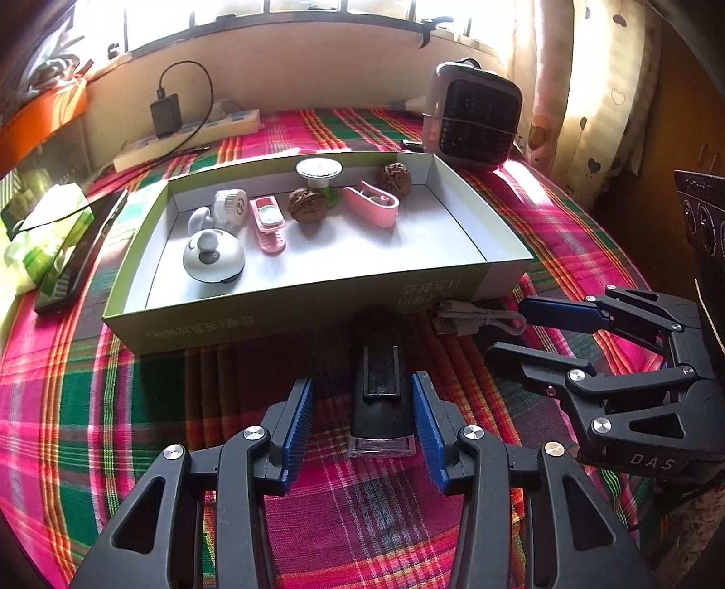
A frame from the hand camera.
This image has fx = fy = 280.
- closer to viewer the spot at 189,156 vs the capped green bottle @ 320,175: The capped green bottle @ 320,175.
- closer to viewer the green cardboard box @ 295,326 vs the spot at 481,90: The green cardboard box @ 295,326.
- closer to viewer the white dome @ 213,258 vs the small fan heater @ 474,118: The white dome.
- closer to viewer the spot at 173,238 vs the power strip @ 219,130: The spot at 173,238.
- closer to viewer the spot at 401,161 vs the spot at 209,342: The spot at 209,342.
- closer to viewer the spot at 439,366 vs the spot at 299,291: The spot at 299,291.
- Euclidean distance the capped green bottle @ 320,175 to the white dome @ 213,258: 10 cm.
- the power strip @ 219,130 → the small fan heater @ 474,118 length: 34 cm.
